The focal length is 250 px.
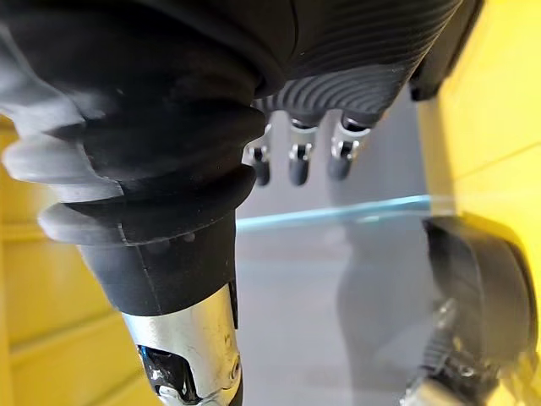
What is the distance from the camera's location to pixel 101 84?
45mm

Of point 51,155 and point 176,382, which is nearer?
point 51,155

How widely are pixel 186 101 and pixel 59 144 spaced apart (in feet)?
0.090

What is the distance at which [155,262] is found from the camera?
72 mm

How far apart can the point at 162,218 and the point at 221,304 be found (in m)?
0.045

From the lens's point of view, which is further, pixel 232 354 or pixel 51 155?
pixel 232 354

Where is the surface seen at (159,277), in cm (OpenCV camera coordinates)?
(-3.1, 1.8, 7.4)

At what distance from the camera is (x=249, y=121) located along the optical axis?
0.216 ft

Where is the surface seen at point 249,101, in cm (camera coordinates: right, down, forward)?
(-0.4, -2.9, 6.6)

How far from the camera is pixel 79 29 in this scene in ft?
0.132

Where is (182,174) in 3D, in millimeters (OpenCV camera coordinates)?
(-20, -9, 61)

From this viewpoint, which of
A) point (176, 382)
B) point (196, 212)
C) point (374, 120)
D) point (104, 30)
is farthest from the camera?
point (374, 120)

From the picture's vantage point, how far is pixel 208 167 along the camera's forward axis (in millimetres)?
64

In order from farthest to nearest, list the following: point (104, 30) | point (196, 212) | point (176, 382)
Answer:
point (176, 382) → point (196, 212) → point (104, 30)

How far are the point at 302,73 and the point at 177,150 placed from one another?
0.050 metres

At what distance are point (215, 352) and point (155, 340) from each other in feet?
0.076

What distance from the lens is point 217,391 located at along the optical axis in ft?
0.331

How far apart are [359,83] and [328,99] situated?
0.012 m

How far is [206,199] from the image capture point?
66mm

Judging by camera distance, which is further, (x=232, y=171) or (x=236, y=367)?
(x=236, y=367)

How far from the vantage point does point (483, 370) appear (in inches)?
10.53

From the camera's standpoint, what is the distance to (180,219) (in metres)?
0.063

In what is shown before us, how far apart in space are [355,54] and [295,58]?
20mm
